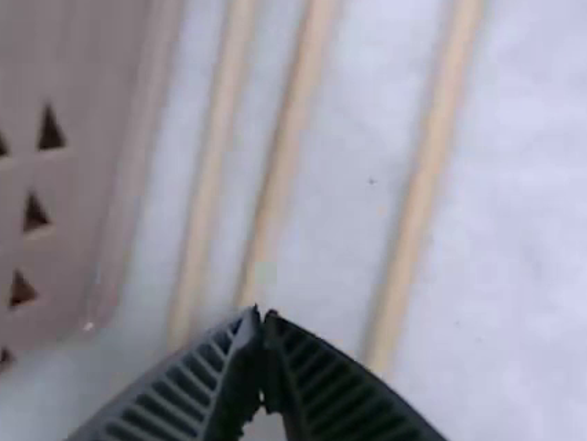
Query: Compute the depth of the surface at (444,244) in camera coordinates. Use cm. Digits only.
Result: 13.3
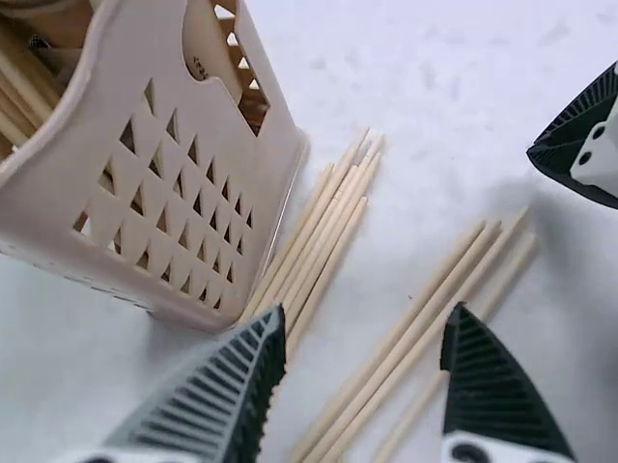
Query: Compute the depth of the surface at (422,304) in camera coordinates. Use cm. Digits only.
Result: 22.1
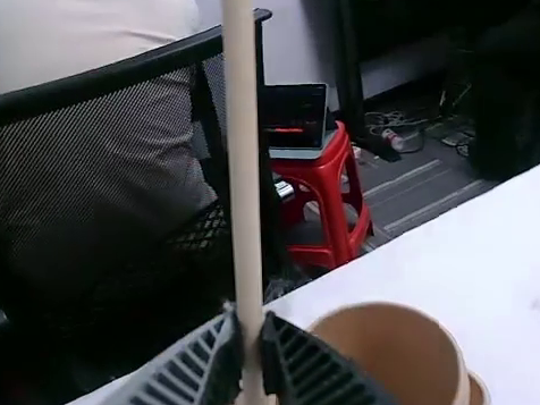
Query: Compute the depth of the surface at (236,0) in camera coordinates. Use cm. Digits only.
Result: 10.7
